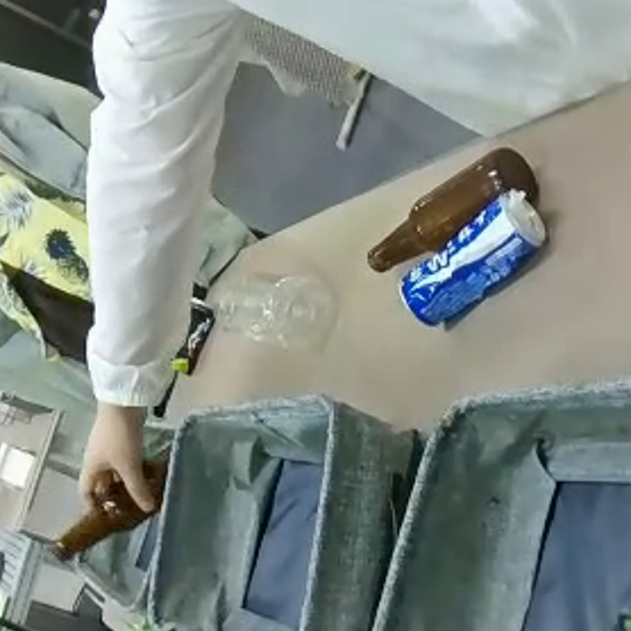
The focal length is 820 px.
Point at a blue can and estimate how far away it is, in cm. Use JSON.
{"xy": [502, 239], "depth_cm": 61.4}
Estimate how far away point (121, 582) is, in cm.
104.1
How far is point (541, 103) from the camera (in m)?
0.680
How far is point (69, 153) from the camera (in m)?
1.186
